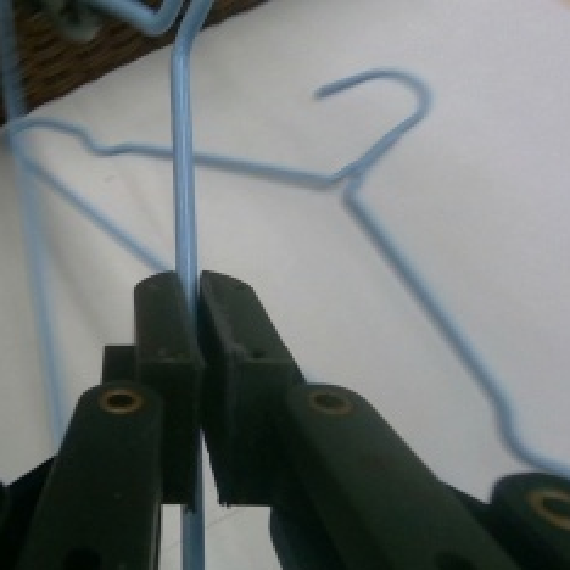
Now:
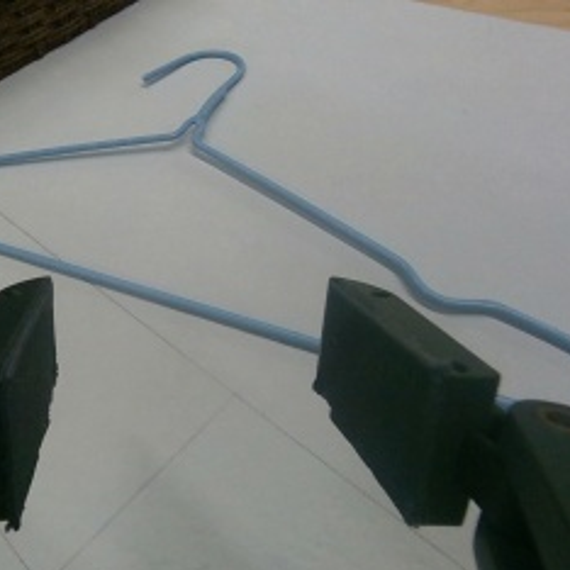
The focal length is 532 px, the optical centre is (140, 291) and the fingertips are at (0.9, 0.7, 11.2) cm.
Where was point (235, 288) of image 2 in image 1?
[341, 367]
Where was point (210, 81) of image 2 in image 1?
[385, 117]
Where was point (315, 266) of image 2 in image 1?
[418, 370]
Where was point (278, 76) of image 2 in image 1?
[459, 129]
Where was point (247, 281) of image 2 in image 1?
[354, 364]
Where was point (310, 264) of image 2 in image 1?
[415, 367]
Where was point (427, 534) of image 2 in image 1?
out of view
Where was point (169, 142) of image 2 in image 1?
[323, 184]
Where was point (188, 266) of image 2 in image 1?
[305, 331]
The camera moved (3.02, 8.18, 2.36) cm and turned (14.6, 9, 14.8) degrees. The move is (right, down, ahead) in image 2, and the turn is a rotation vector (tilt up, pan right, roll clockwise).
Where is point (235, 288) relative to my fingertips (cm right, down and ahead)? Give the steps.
In image 1: (341, 367)
Lens distortion: small
Without the rotation = (341, 367) rotated by (-14.6, -9, -14.8) degrees = (289, 459)
Shift in y = 459 - 288 = 171 px
Pixels from centre = 459 - 291 = 168 px
Depth = (focal length * move down - pixels from centre * move ahead) / shift = (532 * 8.18 - 168 * 2.36) / 171 = (4351.76 - 396.48) / 171 = 3955.28 / 171 = 23.1 cm
Right of the camera = (x - centre x) * depth / focal length = (235 - 140) * 23.1 / 532 = 4.1 cm
Down from the camera = (y - centre y) * depth / focal length = (288 - 291) * 23.1 / 532 = -0.1 cm
From the fingertips = (right, down, depth) - fingertips = (4.1, -0.1, 23.1) - (0.9, 0.7, 11.2) = (3.2, -0.8, 11.9) cm
Would the fingertips close on that exact spot? no
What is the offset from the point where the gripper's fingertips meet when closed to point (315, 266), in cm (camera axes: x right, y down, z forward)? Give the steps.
In image 1: (418, 370)
Lens distortion: small
Without the rotation = (418, 370) rotated by (-14.6, -9, -14.8) degrees = (359, 440)
Shift in y = 440 - 266 = 174 px
Pixels from centre = 440 - 291 = 149 px
Depth = (focal length * move down - pixels from centre * move ahead) / shift = (532 * 8.18 - 149 * 2.36) / 174 = (4351.76 - 351.64) / 174 = 4000.12 / 174 = 23.0 cm
Right of the camera = (x - centre x) * depth / focal length = (315 - 140) * 23.0 / 532 = 7.6 cm
Down from the camera = (y - centre y) * depth / focal length = (266 - 291) * 23.0 / 532 = -1.1 cm
From the fingertips = (right, down, depth) - fingertips = (7.6, -1.1, 23.0) - (0.9, 0.7, 11.2) = (6.7, -1.8, 11.8) cm
Would the fingertips close on that exact spot? no
